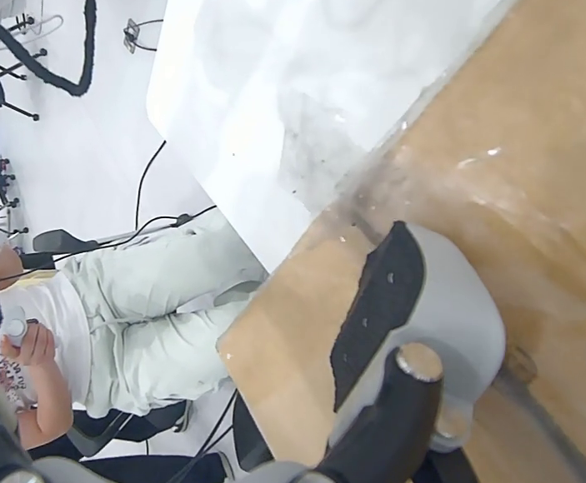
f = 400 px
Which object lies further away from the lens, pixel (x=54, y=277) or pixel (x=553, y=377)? Pixel (x=54, y=277).
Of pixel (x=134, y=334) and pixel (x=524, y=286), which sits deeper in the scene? Pixel (x=134, y=334).
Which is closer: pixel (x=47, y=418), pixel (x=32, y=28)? Pixel (x=47, y=418).
